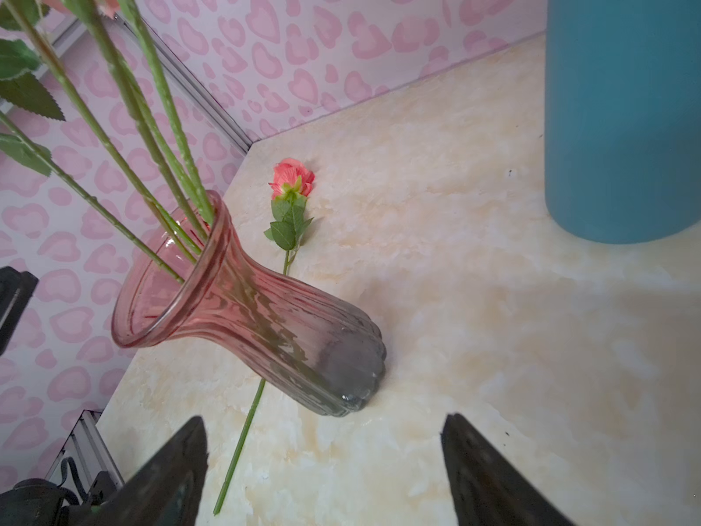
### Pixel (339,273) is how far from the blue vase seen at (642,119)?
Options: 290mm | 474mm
290mm

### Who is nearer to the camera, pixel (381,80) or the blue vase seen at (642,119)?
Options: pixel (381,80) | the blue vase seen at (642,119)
the blue vase seen at (642,119)

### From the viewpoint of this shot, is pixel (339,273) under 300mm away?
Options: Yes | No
No

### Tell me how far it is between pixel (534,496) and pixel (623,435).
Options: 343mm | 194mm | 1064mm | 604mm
194mm

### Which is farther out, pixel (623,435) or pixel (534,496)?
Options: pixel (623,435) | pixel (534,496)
pixel (623,435)

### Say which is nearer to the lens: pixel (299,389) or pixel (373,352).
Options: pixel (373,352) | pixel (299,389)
pixel (299,389)

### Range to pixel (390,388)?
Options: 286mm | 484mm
286mm

